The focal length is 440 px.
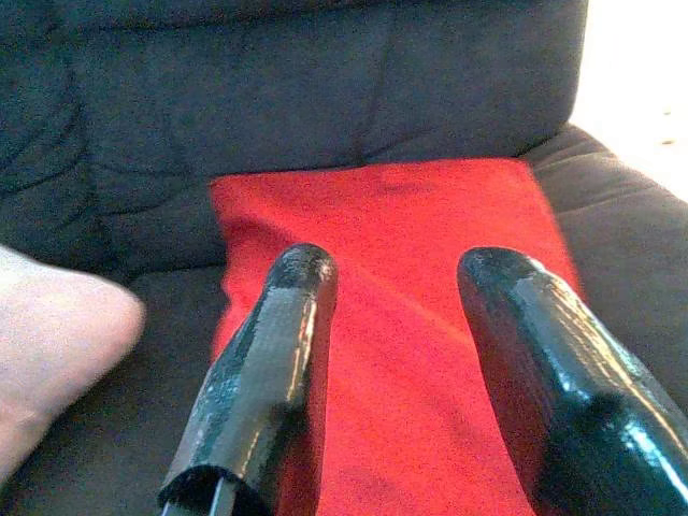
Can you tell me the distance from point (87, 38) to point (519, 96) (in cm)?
53.5

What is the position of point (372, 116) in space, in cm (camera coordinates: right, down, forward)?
(3.7, -16.5, 53.1)

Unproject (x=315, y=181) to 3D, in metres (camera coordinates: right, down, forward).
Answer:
(-0.031, -0.081, 0.504)

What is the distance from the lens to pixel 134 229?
1.914 ft

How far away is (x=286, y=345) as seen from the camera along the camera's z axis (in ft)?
0.203

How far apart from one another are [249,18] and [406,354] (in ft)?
1.412

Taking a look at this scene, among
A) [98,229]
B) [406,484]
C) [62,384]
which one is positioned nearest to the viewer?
[406,484]

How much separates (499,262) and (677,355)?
1.077 ft

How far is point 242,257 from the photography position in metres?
0.450

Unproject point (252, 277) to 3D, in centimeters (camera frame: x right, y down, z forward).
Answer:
(-8.7, 2.6, 41.7)

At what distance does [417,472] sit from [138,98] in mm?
513

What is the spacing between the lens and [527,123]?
555 millimetres

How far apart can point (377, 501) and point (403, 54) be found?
0.469m

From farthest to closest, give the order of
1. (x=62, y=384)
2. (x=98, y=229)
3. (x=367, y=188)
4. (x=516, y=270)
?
1. (x=98, y=229)
2. (x=367, y=188)
3. (x=62, y=384)
4. (x=516, y=270)

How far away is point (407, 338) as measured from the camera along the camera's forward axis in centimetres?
31.7

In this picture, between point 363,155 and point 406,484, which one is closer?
point 406,484

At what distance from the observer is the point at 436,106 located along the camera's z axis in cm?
53.1

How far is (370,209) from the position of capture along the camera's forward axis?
454 mm

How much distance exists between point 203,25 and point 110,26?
112mm

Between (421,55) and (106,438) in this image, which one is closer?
(106,438)

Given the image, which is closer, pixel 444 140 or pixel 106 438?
pixel 106 438

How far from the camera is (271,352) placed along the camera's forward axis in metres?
0.061

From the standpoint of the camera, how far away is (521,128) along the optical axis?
555 mm
